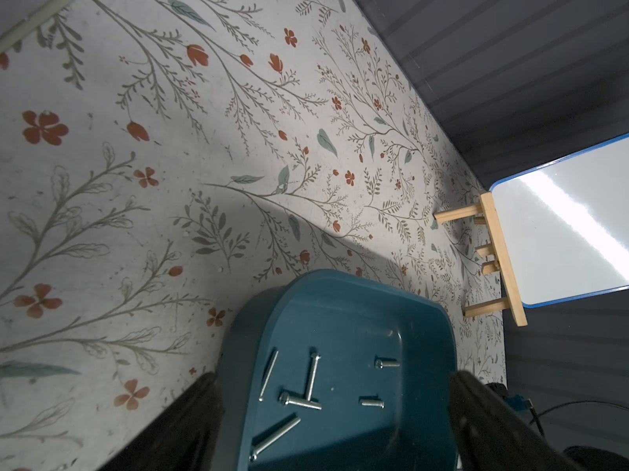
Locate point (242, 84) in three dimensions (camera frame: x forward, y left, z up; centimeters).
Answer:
(21.6, 5.7, 11.4)

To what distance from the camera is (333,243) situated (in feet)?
0.855

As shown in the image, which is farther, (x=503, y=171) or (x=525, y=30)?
(x=503, y=171)

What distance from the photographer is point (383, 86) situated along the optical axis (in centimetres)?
36.9

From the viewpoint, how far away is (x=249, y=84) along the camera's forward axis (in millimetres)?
221

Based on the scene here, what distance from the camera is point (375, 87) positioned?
0.356 meters

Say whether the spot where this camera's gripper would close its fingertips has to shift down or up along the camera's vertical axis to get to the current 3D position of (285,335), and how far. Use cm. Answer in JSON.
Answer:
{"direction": "down", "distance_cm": 2.2}

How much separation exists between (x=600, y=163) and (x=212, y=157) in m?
0.476

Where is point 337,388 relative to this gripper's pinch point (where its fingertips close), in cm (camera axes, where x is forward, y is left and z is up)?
(13.9, -1.4, -7.7)

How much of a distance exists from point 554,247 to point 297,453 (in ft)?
1.411

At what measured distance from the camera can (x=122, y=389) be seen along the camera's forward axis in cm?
14.4

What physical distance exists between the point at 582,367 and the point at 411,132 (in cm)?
61.1

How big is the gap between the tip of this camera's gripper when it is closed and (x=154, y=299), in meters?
0.117

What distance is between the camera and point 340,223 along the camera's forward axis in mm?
273

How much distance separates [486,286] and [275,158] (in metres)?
0.555

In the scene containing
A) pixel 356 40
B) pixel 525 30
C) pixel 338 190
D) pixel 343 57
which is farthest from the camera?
pixel 525 30

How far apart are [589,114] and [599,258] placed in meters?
0.276

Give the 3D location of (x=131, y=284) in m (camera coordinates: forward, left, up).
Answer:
(0.152, 0.100, -0.025)

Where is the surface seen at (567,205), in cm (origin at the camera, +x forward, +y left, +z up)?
(35.2, -36.0, 4.1)

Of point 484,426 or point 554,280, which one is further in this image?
point 554,280

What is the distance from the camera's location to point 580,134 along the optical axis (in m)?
0.491

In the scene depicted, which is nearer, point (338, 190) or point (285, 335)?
point (285, 335)

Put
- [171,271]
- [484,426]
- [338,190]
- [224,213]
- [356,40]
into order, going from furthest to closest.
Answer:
[356,40], [338,190], [224,213], [171,271], [484,426]

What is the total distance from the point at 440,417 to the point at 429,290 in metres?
0.162

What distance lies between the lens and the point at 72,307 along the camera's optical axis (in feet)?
0.446

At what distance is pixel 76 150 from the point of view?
0.474 feet

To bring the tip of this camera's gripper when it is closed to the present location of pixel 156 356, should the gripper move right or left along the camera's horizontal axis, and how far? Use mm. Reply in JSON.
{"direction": "left", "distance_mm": 95}
